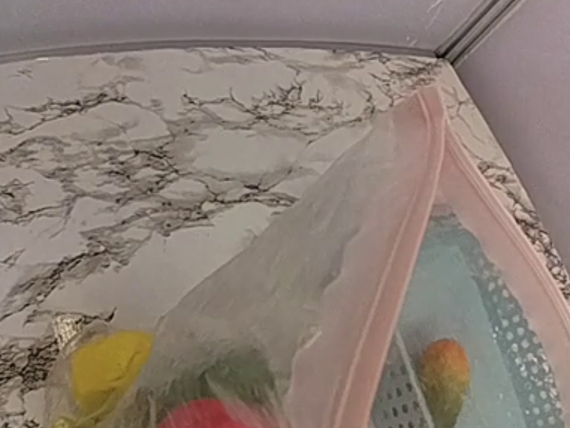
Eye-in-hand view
Question: Out of the point at (424, 6) and the point at (75, 133), which is closer in?
Answer: The point at (75, 133).

Question: If you measured from the camera, would the point at (0, 127) or the point at (213, 99) be closer?
Answer: The point at (0, 127) is nearer.

Question: Give me the depth of the point at (95, 335). Measure in centimetres.
Answer: 35.9 centimeters, roughly.

Question: Is the point at (283, 183) further back in the scene than the point at (132, 222)?
Answer: yes

Question: What's the straight distance from the point at (283, 183) over to the point at (213, 99) (centimetres)?
Answer: Somewhere around 11.9 centimeters.

Question: I'd like to know the distance between the point at (95, 335) and the point at (75, 133). Measure in centimetres.
Answer: Approximately 19.0 centimeters.

